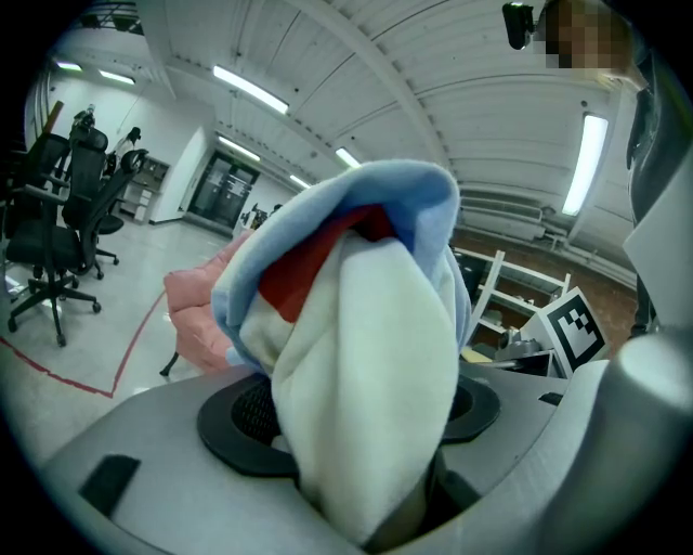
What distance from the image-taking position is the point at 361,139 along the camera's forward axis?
7.216 feet

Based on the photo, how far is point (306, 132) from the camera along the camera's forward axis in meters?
2.35

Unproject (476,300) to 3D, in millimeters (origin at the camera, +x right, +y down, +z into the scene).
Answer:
(1729, 332, 1912)

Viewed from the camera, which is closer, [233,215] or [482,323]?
[482,323]

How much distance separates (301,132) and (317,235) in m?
3.50

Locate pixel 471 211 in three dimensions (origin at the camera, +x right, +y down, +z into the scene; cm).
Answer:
(198.8, -106.7, 223.9)

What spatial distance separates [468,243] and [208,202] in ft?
21.55

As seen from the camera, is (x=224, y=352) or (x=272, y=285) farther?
(x=224, y=352)

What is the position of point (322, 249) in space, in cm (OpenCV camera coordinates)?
(-1.2, -1.2, 6.9)

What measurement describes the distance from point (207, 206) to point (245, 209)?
3.782ft

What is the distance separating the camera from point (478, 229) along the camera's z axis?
2.53 m

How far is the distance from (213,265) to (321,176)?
4383mm

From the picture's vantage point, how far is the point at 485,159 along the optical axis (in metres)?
1.45

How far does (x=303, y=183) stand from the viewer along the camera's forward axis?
170.19 inches

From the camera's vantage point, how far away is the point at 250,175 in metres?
3.99

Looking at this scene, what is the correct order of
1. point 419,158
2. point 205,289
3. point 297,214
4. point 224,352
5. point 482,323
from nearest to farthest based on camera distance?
point 297,214 < point 224,352 < point 205,289 < point 482,323 < point 419,158

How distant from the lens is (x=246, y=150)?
3059 mm

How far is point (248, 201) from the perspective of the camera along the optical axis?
13.630ft

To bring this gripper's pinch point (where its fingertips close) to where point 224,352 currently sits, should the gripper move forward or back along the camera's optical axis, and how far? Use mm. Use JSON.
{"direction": "forward", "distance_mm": 395}

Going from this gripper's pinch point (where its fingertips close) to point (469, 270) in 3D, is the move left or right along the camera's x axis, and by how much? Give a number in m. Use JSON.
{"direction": "right", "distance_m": 1.625}

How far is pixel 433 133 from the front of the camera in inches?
57.93

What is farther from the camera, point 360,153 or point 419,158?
point 360,153

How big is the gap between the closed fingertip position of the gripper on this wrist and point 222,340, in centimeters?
71.3

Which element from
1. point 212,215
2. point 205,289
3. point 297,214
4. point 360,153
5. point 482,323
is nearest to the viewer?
point 297,214

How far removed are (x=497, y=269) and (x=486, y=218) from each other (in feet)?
3.18

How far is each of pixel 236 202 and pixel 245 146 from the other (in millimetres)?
1625

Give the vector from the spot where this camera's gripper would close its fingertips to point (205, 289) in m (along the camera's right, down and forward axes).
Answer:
(-0.697, 0.010, 0.516)
